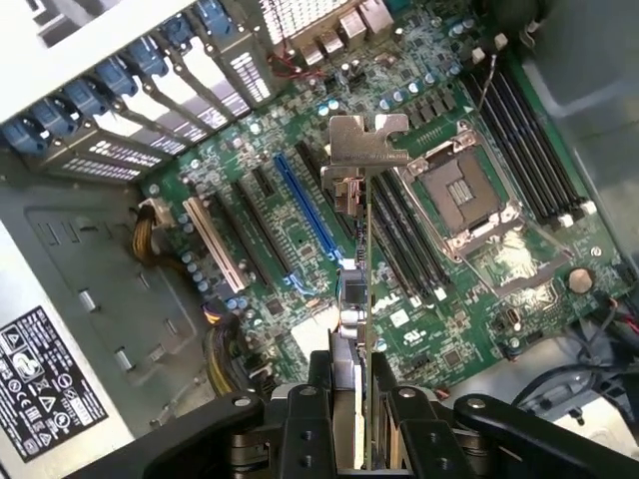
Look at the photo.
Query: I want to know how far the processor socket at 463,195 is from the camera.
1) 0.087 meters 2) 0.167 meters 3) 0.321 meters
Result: 3
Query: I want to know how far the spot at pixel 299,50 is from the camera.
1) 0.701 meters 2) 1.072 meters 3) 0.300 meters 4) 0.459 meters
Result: 3
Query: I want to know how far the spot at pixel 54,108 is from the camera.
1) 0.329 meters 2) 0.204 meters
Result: 2
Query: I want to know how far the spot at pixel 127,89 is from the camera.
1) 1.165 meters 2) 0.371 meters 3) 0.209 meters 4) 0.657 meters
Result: 3
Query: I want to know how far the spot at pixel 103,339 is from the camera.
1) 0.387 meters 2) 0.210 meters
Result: 2
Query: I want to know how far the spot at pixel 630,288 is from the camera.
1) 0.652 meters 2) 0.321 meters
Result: 2
